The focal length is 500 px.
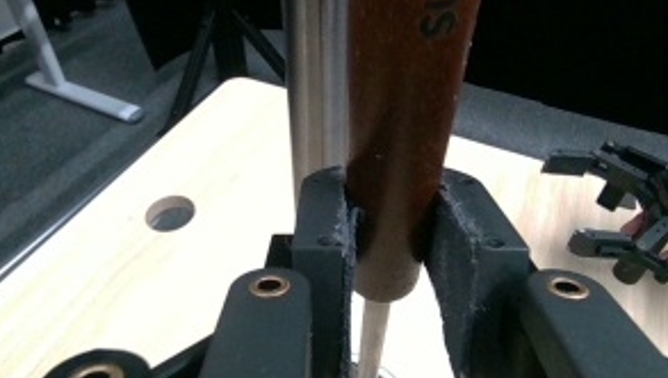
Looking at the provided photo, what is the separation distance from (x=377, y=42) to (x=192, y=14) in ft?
5.98

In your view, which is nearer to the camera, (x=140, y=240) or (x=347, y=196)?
(x=347, y=196)

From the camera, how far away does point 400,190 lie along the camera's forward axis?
0.292ft

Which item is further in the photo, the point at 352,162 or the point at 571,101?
the point at 571,101

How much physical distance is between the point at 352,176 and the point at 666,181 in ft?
1.32

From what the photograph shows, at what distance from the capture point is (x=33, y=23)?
5.567 ft

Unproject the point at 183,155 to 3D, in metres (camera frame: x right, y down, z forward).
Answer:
(-0.178, -0.039, 0.589)

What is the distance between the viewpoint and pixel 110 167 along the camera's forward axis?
1.62 meters

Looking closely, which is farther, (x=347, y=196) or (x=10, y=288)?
(x=10, y=288)

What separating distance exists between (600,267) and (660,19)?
4.184ft

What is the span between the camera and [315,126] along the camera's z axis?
131 mm

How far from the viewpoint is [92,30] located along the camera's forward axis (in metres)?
2.27

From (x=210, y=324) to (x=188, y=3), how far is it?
4.951 ft

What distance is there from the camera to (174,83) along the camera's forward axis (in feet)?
6.43

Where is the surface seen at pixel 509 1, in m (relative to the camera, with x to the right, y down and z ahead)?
(0.555, -0.594, 1.533)

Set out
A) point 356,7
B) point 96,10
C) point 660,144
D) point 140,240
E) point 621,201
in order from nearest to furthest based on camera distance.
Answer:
point 356,7 < point 621,201 < point 140,240 < point 660,144 < point 96,10

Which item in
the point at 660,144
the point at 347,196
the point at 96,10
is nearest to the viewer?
the point at 347,196

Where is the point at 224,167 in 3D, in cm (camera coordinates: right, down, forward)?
(-12.6, -2.5, 57.6)

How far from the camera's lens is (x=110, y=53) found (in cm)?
212.5

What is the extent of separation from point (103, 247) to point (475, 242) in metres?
0.49

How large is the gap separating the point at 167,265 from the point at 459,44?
45.1 cm

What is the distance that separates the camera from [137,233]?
50.4cm

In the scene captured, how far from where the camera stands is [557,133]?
167.1cm
